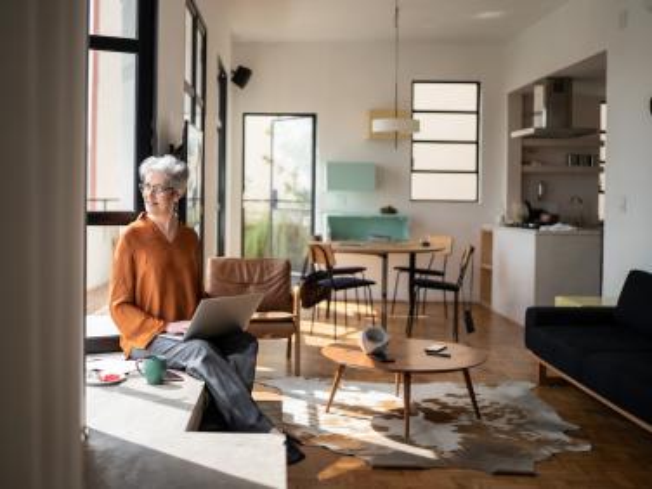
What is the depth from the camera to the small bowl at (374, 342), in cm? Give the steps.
Edges: (360, 340), (389, 340)
True size across the line of sight ≈ 17.5 cm
Apparent size = 389 - 360 = 29 px
Focal length ≈ 790 px
Distance from the camera = focal length × true size / apparent size = 790 × 17.5 / 29 = 476.7 cm
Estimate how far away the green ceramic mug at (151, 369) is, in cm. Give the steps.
Edges: (138, 369), (166, 369)
True size across the line of sight ≈ 12.2 cm
Apparent size = 166 - 138 = 28 px
Distance from the camera = focal length × true size / apparent size = 790 × 12.2 / 28 = 344.2 cm
